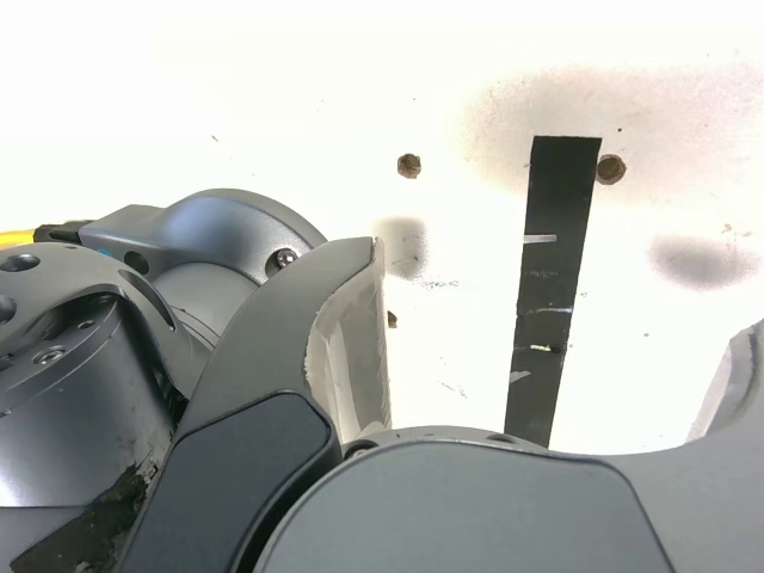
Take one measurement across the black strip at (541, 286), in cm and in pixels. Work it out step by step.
Actual span ≈ 2.0 cm
Endpoints: (520, 283), (574, 292)
Span in pixels = √((574 - 520)² + (292 - 283)²) = 55 px
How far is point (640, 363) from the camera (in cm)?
17.8
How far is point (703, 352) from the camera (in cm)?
16.8
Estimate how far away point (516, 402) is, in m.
0.205
